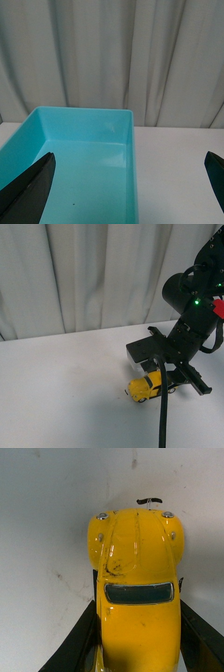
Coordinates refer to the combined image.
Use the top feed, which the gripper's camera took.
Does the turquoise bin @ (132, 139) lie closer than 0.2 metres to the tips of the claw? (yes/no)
no
